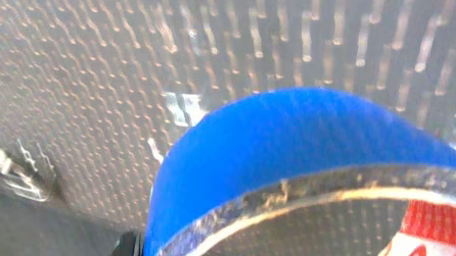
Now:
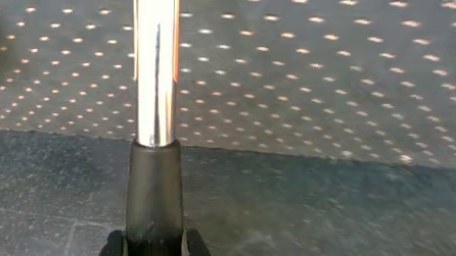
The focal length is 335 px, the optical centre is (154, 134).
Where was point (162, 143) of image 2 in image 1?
moved
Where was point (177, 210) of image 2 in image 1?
moved
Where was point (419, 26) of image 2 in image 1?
out of view
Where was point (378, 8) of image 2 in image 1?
out of view
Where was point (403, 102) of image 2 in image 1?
out of view
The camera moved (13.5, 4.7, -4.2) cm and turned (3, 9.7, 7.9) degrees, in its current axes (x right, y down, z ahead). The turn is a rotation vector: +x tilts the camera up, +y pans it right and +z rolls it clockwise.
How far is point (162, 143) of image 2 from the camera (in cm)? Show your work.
Match in image 1: it moved, so can't triangulate
Depth by eye ≈ 8.1 cm
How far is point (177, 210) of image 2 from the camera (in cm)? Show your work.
Match in image 1: it moved, so can't triangulate
Depth by eye ≈ 8.3 cm
